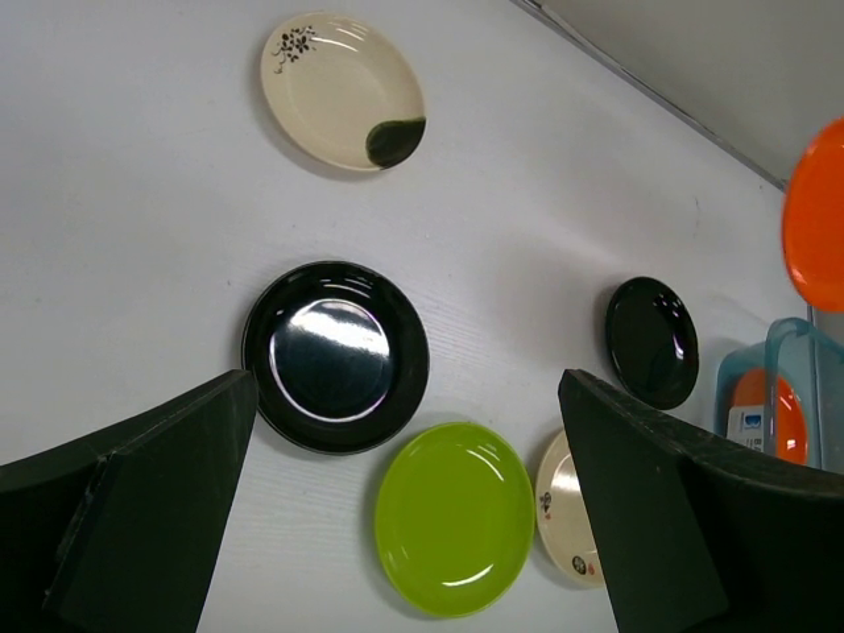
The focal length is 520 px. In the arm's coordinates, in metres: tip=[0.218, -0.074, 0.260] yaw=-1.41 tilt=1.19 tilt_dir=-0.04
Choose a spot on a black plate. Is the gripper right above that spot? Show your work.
Black plate: pixel (335, 343)
Spot straight below the gripper: (256, 425)
Offset right in the image ≈ 0.055 m
Offset up in the image ≈ 0.065 m
Image right, in the arm's axes = (cos(yaw), sin(yaw)) = (cos(-1.41), sin(-1.41)) = (0.160, -0.987)
Image up, in the arm's axes = (-sin(yaw), cos(yaw)) = (0.987, 0.160)
Move = offset right × image right + offset up × image up = 0.055 × (0.160, -0.987) + 0.065 × (0.987, 0.160) = (0.073, -0.044) m
Target = tip + move = (0.218, -0.074) + (0.073, -0.044) = (0.291, -0.118) m
Distance to move = √(0.073² + (-0.044)²) = 0.085 m
Lined up (within 0.02 m)? 0.085 ≥ 0.02, so no
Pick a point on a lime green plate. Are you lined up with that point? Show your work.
Lime green plate: pixel (455, 497)
Spot straight below the gripper: (256, 425)
Offset right in the image ≈ 0.164 m
Offset up in the image ≈ -0.055 m
Image right, in the arm's axes = (cos(yaw), sin(yaw)) = (cos(-1.41), sin(-1.41)) = (0.160, -0.987)
Image up, in the arm's axes = (-sin(yaw), cos(yaw)) = (0.987, 0.160)
Move = offset right × image right + offset up × image up = 0.164 × (0.160, -0.987) + (-0.055) × (0.987, 0.160) = (-0.028, -0.171) m
Target = tip + move = (0.218, -0.074) + (-0.028, -0.171) = (0.190, -0.245) m
Distance to move = √((-0.028)² + (-0.171)²) = 0.173 m
Lined up (within 0.02 m)? 0.173 ≥ 0.02, so no
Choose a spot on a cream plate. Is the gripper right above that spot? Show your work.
Cream plate: pixel (344, 92)
Spot straight below the gripper: (256, 425)
Offset right in the image ≈ 0.051 m
Offset up in the image ≈ 0.291 m
Image right, in the arm's axes = (cos(yaw), sin(yaw)) = (cos(-1.41), sin(-1.41)) = (0.160, -0.987)
Image up, in the arm's axes = (-sin(yaw), cos(yaw)) = (0.987, 0.160)
Move = offset right × image right + offset up × image up = 0.051 × (0.160, -0.987) + 0.291 × (0.987, 0.160) = (0.295, -0.004) m
Target = tip + move = (0.218, -0.074) + (0.295, -0.004) = (0.513, -0.078) m
Distance to move = √(0.295² + (-0.004)²) = 0.295 m
Lined up (within 0.02 m)? 0.295 ≥ 0.02, so no
